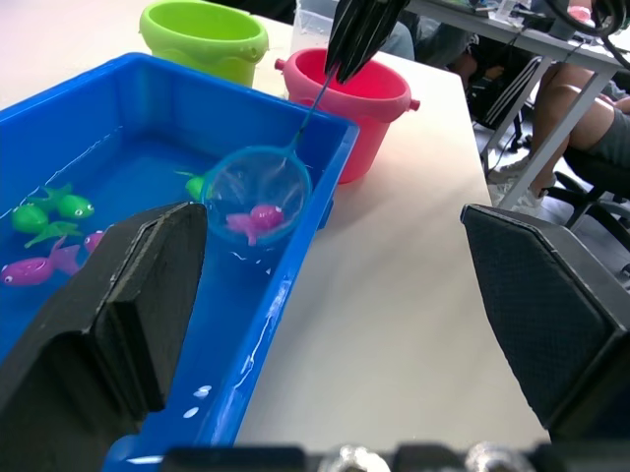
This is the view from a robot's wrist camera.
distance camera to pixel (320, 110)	300 mm
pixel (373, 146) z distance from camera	342 mm
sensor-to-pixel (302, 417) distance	209 mm
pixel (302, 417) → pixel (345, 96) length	222 mm
